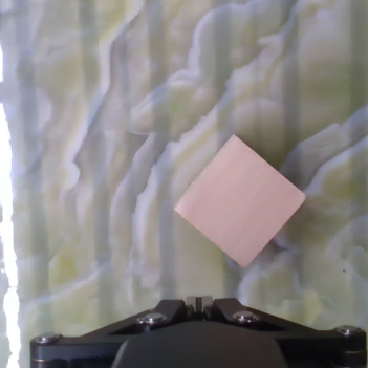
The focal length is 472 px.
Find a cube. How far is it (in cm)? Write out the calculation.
Position in the image: (239, 200)
Edges: (208, 238), (269, 166)
Span in the image = √((269 − 208)² + (238 − 166)²) = 94 px
Real span ≈ 4.9 cm
Depth = focal length × real span / span in the image = 472 × 4.9 / 94 = 24.6 cm
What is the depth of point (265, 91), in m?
0.285
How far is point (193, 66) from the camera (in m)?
0.284
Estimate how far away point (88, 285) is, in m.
0.299
